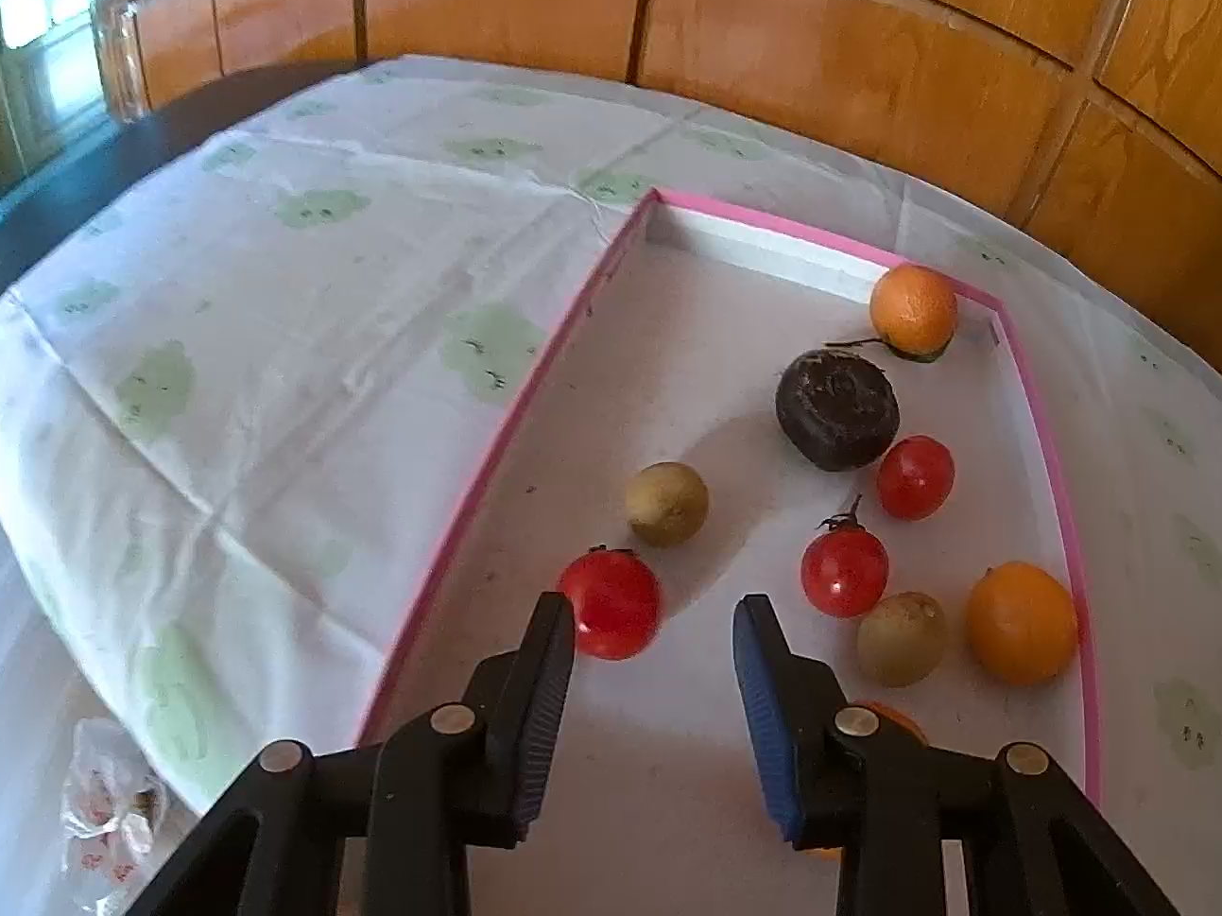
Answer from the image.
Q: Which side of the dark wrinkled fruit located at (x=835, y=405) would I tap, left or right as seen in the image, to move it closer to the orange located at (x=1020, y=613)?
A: left
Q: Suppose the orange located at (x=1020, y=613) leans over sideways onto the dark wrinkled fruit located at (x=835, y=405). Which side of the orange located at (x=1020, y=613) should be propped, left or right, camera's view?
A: left
